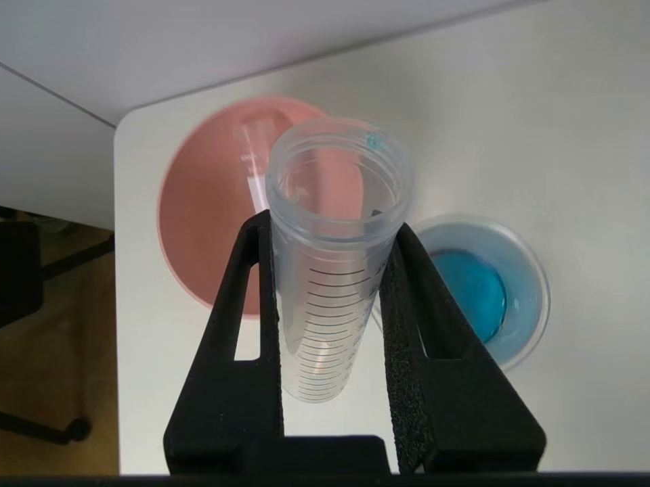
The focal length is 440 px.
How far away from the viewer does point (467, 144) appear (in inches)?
13.05

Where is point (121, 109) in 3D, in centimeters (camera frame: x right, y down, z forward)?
(-19.7, -13.0, 40.5)

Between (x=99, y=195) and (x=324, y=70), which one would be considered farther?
(x=99, y=195)

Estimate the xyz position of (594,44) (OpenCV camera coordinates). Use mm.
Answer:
(188, -140, 320)

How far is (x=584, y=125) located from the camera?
0.32 metres

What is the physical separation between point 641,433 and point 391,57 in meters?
0.31

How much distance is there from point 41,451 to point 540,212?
5.018 feet

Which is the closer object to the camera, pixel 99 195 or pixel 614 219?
pixel 614 219

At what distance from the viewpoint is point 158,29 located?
11.92 inches

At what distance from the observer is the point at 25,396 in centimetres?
130.1

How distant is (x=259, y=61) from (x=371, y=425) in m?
0.30

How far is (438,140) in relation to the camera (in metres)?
0.34

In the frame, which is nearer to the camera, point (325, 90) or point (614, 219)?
point (614, 219)

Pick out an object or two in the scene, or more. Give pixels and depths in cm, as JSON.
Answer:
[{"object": "pink bowl", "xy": [191, 222], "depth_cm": 32.5}]

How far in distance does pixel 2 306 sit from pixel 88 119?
0.65 meters

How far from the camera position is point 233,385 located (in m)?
0.07

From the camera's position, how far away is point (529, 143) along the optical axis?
322mm

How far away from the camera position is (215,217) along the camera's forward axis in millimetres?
343
